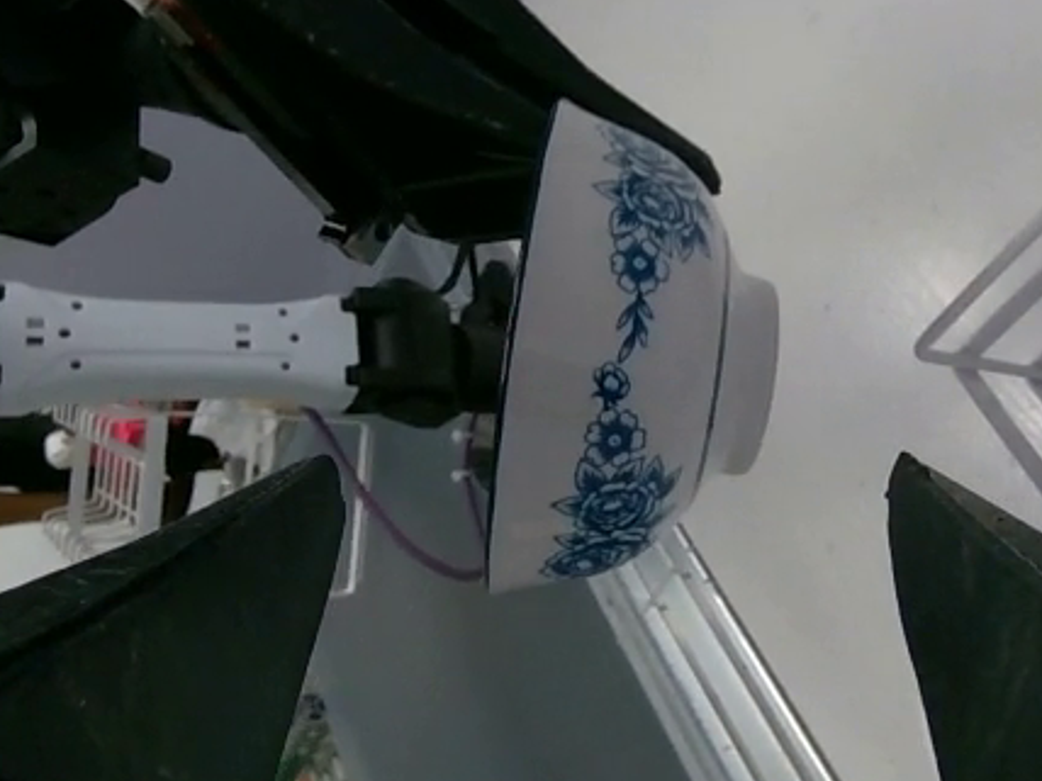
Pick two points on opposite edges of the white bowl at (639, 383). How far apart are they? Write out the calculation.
True size ≈ 9.2 cm
Edge pixels: (611, 568), (672, 156)
Size in the image = √((672 - 611)² + (568 - 156)²) = 416 px
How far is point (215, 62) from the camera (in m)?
0.22
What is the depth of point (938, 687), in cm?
12.3
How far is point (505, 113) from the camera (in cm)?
23.2
